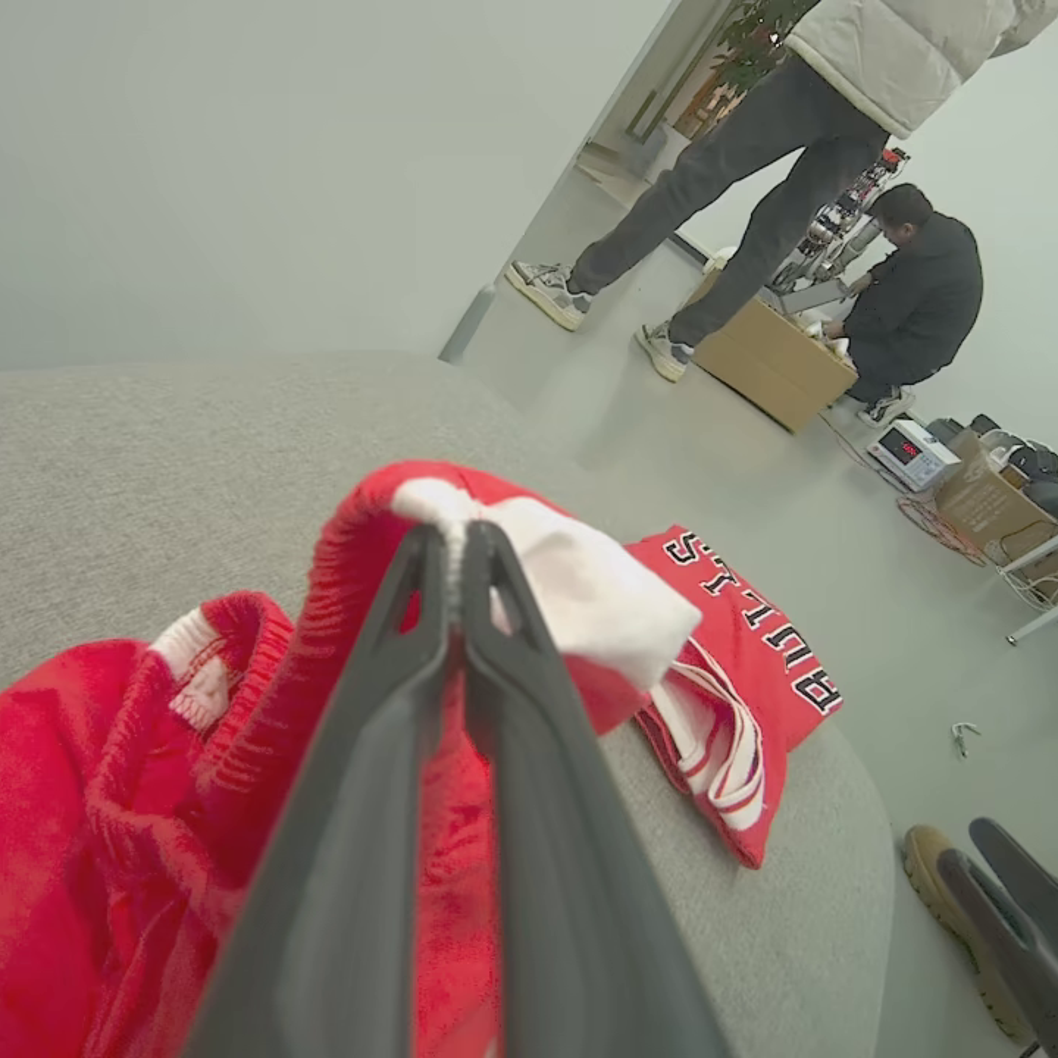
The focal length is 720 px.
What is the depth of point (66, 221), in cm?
58.9
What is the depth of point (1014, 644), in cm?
221.7
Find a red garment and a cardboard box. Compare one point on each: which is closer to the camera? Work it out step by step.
Red garment: pixel (87, 883), depth ≈ 16.8 cm
Cardboard box: pixel (760, 354), depth ≈ 255.2 cm
Comparison: 16.8 < 255.2
Closer to the camera: red garment
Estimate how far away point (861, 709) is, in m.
1.47
